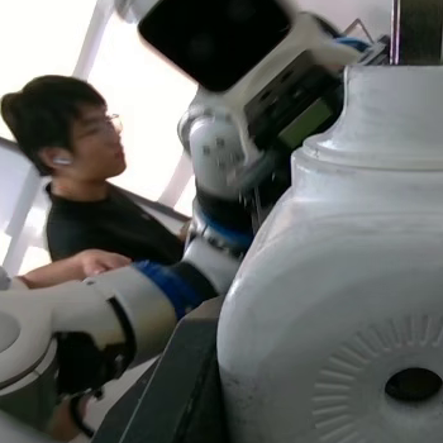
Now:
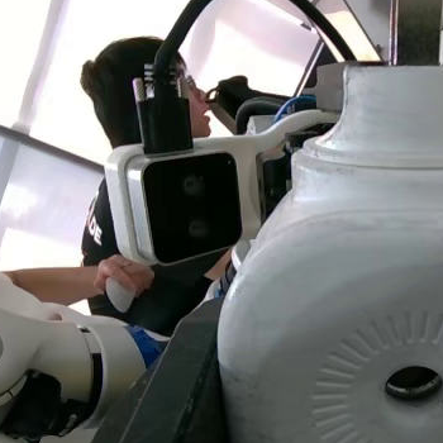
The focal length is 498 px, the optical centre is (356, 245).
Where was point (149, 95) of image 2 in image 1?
moved
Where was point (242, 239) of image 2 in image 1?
hidden
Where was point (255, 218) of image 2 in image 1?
hidden
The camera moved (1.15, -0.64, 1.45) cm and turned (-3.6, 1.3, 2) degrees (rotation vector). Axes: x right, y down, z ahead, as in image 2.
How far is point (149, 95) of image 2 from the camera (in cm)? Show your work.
Match in image 1: it moved, so can't triangulate
Depth by eye: about 18.9 cm
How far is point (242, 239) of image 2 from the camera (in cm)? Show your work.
Match in image 1: hidden, so can't triangulate
Depth by eye: about 21.1 cm
